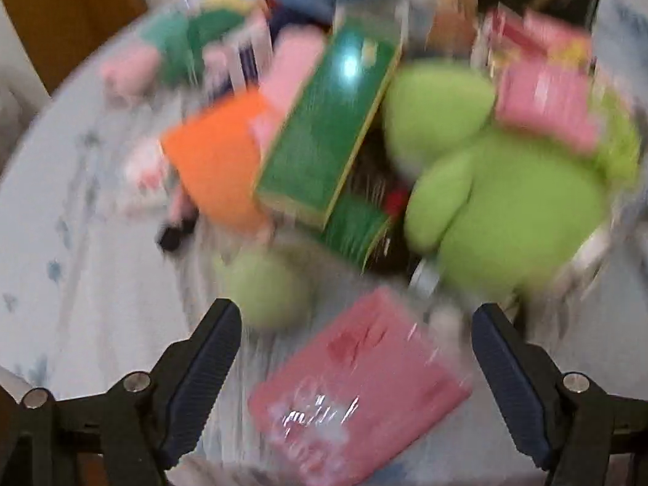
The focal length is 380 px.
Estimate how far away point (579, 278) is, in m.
0.179
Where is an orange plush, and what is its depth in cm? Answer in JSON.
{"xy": [212, 149], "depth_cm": 27.0}
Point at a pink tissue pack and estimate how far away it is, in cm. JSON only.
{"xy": [369, 386], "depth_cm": 18.8}
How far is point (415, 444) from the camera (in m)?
0.216
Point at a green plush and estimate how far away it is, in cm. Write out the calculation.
Position in the image: (270, 291)
Endpoints: (251, 246), (278, 331)
Size in the image = sqrt((278 - 251)^2 + (331 - 246)^2) = 89 px
Actual size: about 6.4 cm
Depth = focal length * actual size / size in the image = 380 * 6.4 / 89 = 27.3 cm
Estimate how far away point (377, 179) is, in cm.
31.7
